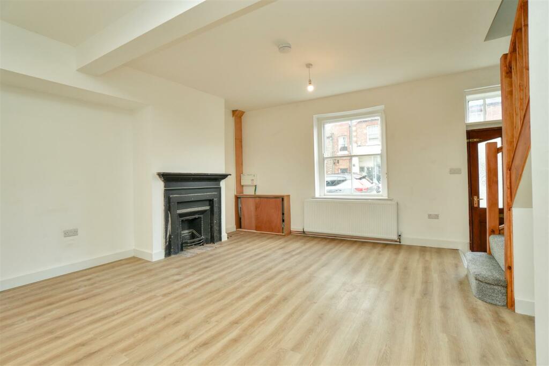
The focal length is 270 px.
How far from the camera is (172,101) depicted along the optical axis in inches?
178

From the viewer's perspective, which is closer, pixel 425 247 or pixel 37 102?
pixel 37 102

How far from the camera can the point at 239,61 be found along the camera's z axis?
380 centimetres

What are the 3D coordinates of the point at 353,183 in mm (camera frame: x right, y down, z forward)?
(1594, 11, 5504)

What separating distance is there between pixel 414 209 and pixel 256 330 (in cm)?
381

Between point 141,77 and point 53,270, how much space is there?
9.52ft

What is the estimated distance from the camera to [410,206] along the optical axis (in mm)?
4867

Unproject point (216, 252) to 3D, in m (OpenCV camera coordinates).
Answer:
(-0.98, 1.17, 4.55)

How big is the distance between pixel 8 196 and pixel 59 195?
0.50 m

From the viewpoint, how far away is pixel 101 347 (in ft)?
6.58

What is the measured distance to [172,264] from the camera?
3963 millimetres

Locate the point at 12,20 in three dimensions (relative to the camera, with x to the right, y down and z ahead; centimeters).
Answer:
(-270, -167, 279)

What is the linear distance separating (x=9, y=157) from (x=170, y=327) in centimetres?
286

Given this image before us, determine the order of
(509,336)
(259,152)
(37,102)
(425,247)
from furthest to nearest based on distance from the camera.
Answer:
(259,152) > (425,247) > (37,102) > (509,336)

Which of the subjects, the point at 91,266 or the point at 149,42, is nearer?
the point at 149,42

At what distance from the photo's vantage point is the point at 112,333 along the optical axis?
2193 millimetres

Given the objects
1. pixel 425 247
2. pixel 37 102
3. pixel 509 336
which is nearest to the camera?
pixel 509 336

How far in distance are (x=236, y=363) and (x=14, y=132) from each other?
12.0ft

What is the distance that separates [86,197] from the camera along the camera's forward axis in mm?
3900

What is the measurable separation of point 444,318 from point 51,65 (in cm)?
482

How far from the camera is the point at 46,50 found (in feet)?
10.2

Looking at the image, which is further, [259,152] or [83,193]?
[259,152]

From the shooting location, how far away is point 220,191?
5.34m
